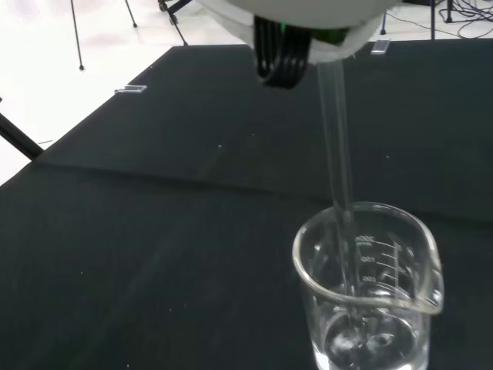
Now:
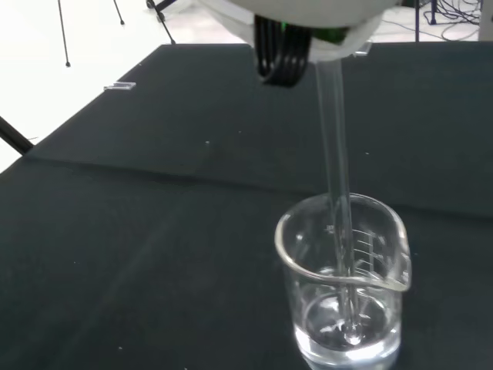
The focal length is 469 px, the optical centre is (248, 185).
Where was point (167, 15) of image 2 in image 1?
[180, 18]
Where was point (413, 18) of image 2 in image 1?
[428, 16]
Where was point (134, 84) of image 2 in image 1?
[145, 87]
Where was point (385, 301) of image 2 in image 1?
[412, 320]
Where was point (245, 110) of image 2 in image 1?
[258, 112]
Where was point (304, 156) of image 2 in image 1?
[320, 160]
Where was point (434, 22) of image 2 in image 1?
[450, 20]
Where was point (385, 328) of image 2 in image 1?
[413, 351]
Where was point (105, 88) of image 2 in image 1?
[116, 91]
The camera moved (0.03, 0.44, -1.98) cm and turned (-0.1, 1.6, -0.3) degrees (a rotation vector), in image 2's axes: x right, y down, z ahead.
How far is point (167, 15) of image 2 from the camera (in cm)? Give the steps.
In image 1: (180, 18)
Lens distortion: small
With the camera's turn undone = (180, 18) rotated by (0.1, -1.6, 0.3) degrees = (167, 16)
Parallax in y = 16 - 15 = 1 px, too small to triangulate
Depth by eye ≈ 328.4 cm
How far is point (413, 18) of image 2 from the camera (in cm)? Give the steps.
In image 1: (428, 16)
Lens distortion: small
With the camera's turn undone = (428, 16) rotated by (0.1, -1.6, 0.3) degrees = (414, 18)
Parallax in x = 414 - 413 = 1 px, too small to triangulate
Depth by eye ≈ 260.1 cm
